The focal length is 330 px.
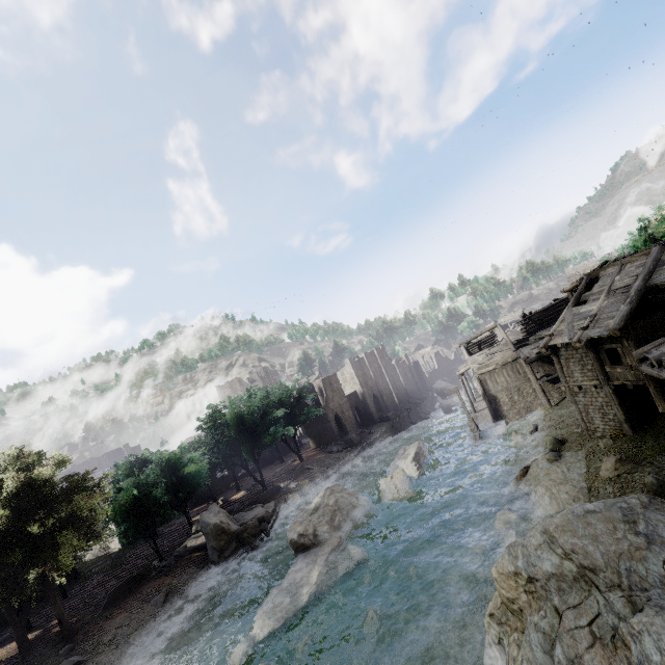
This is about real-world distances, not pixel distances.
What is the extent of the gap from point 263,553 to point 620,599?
25334 mm

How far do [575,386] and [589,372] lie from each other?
1543 millimetres

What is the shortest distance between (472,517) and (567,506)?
6.31 metres

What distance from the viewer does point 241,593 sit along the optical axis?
22156mm

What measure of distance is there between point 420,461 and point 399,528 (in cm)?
1068

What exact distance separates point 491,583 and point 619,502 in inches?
287

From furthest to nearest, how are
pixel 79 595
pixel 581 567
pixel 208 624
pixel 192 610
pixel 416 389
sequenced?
1. pixel 416 389
2. pixel 79 595
3. pixel 192 610
4. pixel 208 624
5. pixel 581 567

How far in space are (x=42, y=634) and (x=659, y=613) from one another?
3465 cm

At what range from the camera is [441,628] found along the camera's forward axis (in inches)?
544

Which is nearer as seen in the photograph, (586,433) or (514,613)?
(514,613)

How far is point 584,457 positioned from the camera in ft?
63.2

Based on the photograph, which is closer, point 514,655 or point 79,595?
point 514,655

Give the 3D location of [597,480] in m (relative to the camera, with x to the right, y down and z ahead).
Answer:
(13.15, 7.33, 16.47)

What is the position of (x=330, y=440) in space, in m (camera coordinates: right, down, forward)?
(-0.24, 16.76, 51.81)

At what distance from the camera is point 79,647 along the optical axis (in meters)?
19.9

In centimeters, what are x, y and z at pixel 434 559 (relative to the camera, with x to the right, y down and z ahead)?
(572, 1270, 1859)

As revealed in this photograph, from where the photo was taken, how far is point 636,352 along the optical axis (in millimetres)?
13758

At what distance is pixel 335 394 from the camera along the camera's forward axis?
5459cm

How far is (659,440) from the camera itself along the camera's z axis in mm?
16641

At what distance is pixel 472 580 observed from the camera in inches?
616

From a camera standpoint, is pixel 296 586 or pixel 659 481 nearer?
pixel 659 481

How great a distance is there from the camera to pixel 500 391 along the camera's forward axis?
1407 inches

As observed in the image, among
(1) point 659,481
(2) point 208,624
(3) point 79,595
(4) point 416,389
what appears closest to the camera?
(1) point 659,481
